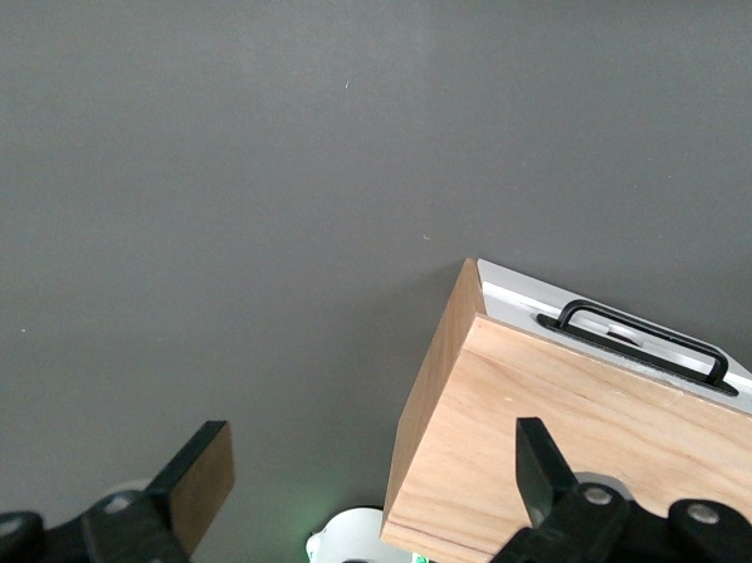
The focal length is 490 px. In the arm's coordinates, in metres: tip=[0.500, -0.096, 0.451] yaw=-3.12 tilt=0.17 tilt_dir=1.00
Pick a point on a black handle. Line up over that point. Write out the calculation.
Black handle: pixel (719, 368)
Going straight down, the gripper lands at: (432, 233)
Error right in the picture ≈ 0.272 m
Error up in the picture ≈ -0.100 m
Picture right, in the arm's axes = (cos(yaw), sin(yaw)) = (cos(-3.12), sin(-3.12)) = (-1.000, -0.022)
Picture up, in the arm's axes = (-sin(yaw), cos(yaw)) = (0.022, -1.000)
Move = error right · picture right + error up · picture up = 0.272 · (-1.000, -0.022) + (-0.100) · (0.022, -1.000) = (-0.274, 0.094) m
Goal = tip + move = (0.500, -0.096) + (-0.274, 0.094) = (0.226, -0.002) m
Length of the move = √((-0.274)² + 0.094²) = 0.290 m
Already lined up (within 0.02 m)? 0.290 ≥ 0.02, so no
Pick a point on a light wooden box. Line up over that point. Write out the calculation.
Light wooden box: pixel (674, 444)
Going straight down, the gripper lands at: (432, 233)
Error right in the picture ≈ 0.219 m
Error up in the picture ≈ -0.152 m
Picture right, in the arm's axes = (cos(yaw), sin(yaw)) = (cos(-3.12), sin(-3.12)) = (-1.000, -0.022)
Picture up, in the arm's axes = (-sin(yaw), cos(yaw)) = (0.022, -1.000)
Move = error right · picture right + error up · picture up = 0.219 · (-1.000, -0.022) + (-0.152) · (0.022, -1.000) = (-0.222, 0.147) m
Goal = tip + move = (0.500, -0.096) + (-0.222, 0.147) = (0.278, 0.051) m
Length of the move = √((-0.222)² + 0.147²) = 0.266 m
Already lined up (within 0.02 m)? 0.266 ≥ 0.02, so no
